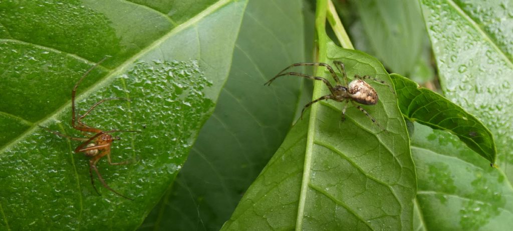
### How far off is the spider at pixel [94, 141] from whoever took this picture? Roughly is fine. Spell it out.
Four inches

